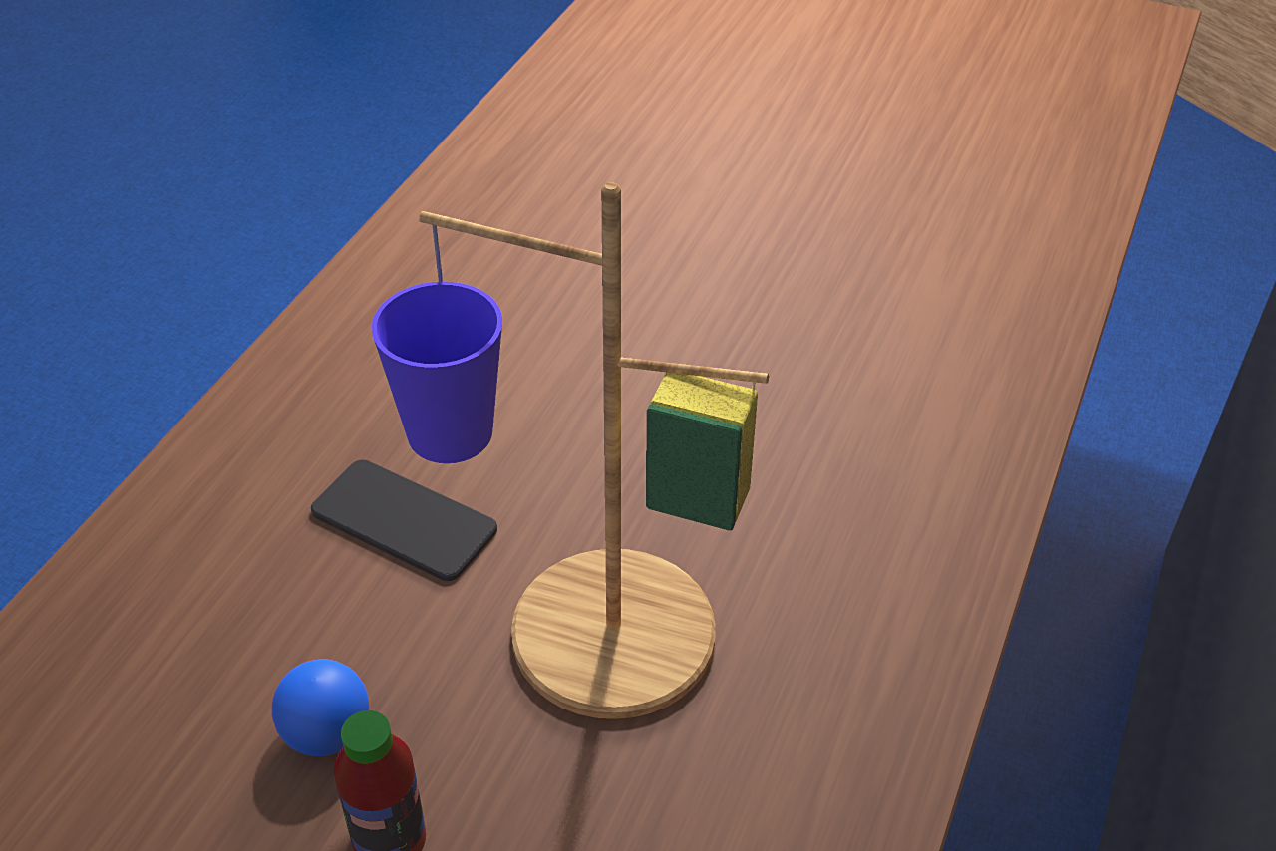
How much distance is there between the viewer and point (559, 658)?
1067mm

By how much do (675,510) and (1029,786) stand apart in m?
1.361

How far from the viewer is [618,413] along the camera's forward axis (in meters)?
0.928

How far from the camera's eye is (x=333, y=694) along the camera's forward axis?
0.985 meters

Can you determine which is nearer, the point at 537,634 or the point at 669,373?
the point at 669,373

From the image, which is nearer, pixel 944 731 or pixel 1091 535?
pixel 944 731

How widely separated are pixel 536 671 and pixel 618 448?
0.206 metres

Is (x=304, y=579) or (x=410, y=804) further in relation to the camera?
(x=304, y=579)

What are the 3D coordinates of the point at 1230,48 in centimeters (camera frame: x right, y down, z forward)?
(132.0, -84.1, 322.1)

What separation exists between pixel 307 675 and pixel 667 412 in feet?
1.080

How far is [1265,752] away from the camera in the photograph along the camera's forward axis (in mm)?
1070

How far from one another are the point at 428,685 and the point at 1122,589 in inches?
62.32

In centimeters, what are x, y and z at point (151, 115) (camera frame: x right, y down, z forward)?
(-111.0, -70.8, 329.5)

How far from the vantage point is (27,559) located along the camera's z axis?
93.06 inches

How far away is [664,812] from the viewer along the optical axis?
0.993 metres

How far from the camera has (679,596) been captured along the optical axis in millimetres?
1109

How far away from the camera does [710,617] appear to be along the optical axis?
1.095 m

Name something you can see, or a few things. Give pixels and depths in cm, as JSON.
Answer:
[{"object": "sponge", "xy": [700, 448], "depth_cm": 87.3}, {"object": "bottle", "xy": [378, 786], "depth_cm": 89.5}]
